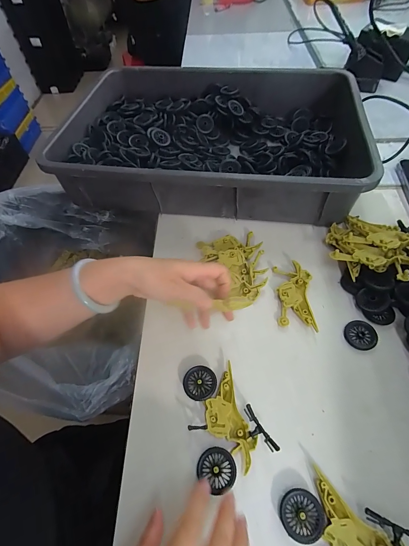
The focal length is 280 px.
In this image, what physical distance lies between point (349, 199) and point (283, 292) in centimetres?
16.5

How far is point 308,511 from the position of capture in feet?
0.83

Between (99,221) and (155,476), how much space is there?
59.8cm

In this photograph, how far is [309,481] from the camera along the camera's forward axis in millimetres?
269

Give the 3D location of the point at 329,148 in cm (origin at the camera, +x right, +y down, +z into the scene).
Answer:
(22.5, -22.3, 49.6)

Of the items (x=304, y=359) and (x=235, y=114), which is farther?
(x=235, y=114)

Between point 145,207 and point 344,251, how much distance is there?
323 millimetres

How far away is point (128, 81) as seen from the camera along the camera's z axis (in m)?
0.60

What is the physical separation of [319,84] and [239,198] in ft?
1.14

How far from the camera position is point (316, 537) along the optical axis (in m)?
0.24

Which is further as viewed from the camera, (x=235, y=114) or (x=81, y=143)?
(x=235, y=114)

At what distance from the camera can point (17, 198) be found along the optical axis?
65.9cm

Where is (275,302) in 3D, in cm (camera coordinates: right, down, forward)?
(9.8, 4.1, 38.1)

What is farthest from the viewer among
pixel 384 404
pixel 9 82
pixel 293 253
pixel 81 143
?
pixel 9 82

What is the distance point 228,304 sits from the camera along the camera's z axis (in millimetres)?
297

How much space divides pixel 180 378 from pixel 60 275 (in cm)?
18.4

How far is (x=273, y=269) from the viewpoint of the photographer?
1.324 ft

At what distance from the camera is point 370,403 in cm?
30.5

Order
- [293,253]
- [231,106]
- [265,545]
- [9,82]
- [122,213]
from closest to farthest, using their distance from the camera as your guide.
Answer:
[265,545] → [293,253] → [231,106] → [122,213] → [9,82]

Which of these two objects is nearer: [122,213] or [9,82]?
[122,213]

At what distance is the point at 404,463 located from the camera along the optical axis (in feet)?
0.89

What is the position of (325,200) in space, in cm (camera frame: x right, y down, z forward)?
(17.0, -10.2, 38.7)

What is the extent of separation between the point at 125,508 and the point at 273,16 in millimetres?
1565
